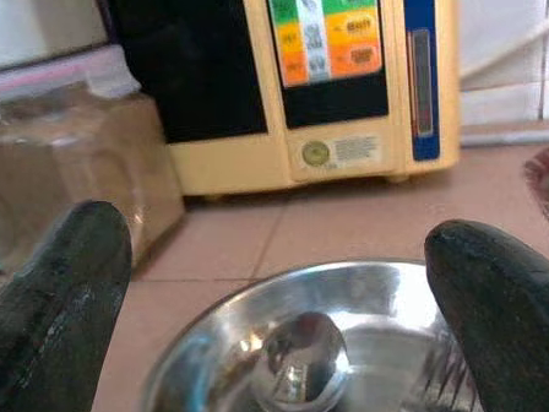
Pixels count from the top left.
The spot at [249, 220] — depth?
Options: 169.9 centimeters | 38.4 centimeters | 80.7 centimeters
38.4 centimeters
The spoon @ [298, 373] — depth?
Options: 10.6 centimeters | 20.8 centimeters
20.8 centimeters
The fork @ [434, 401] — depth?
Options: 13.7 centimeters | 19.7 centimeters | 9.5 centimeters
19.7 centimeters
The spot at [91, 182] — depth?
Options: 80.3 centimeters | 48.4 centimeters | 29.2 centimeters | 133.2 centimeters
29.2 centimeters
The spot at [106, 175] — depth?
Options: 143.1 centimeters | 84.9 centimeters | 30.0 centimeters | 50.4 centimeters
30.0 centimeters
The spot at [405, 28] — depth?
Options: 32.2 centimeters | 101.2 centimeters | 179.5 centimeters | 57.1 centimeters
32.2 centimeters
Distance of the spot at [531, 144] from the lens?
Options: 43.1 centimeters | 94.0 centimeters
43.1 centimeters
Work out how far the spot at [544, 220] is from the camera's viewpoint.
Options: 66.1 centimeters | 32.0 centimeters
32.0 centimeters
